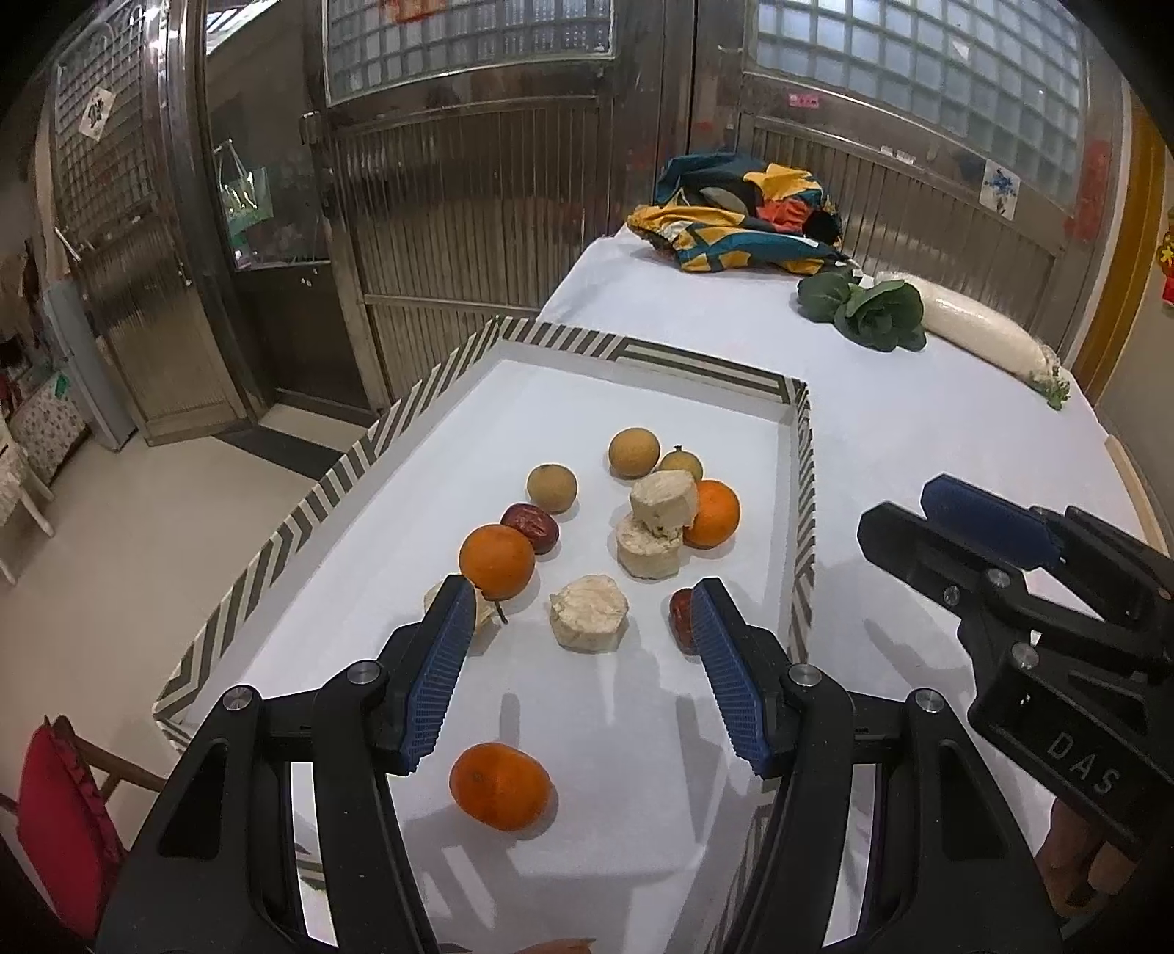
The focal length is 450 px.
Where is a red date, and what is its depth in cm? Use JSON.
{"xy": [533, 527], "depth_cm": 20.2}
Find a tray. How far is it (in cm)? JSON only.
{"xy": [802, 514], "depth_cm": 20.3}
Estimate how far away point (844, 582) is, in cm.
20.1
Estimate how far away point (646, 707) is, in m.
0.161
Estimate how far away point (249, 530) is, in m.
1.134
